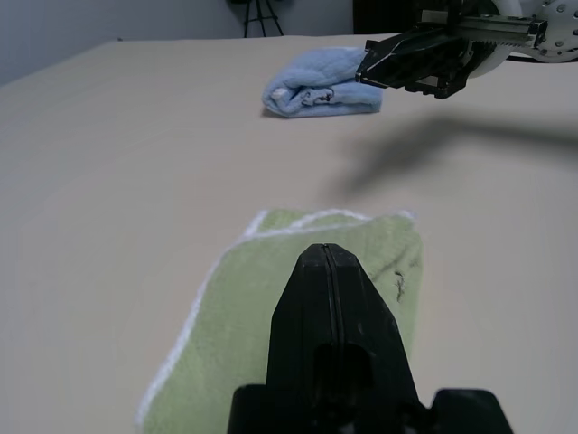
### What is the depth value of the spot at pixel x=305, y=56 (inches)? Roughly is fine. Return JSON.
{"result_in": 19}

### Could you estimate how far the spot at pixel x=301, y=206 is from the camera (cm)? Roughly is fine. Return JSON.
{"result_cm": 32}

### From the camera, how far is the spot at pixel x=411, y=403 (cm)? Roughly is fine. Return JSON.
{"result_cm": 6}

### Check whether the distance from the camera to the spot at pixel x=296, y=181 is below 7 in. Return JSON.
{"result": false}

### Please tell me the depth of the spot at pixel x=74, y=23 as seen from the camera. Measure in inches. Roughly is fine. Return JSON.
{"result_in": 43}

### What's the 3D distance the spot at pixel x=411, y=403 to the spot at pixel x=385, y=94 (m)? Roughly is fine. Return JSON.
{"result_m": 0.48}

